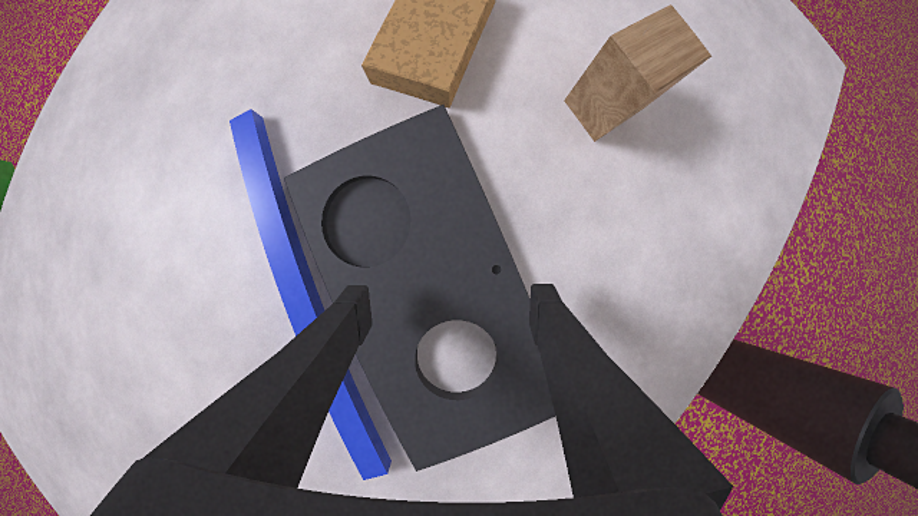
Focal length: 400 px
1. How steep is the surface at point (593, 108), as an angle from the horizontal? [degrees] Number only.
90
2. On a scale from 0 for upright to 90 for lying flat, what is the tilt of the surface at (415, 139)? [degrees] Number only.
90
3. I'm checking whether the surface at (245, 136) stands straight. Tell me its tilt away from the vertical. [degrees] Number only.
90
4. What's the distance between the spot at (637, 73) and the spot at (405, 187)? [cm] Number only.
11.2
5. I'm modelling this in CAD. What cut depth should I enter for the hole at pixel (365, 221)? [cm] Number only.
0.8
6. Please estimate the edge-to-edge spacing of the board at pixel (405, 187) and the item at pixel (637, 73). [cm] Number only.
6.0
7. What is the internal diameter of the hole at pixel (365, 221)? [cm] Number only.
4.3
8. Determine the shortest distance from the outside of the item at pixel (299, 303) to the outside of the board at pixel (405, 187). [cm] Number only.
0.6
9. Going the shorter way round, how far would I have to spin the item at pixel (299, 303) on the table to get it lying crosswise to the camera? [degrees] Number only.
69
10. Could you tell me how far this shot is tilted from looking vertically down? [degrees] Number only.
1
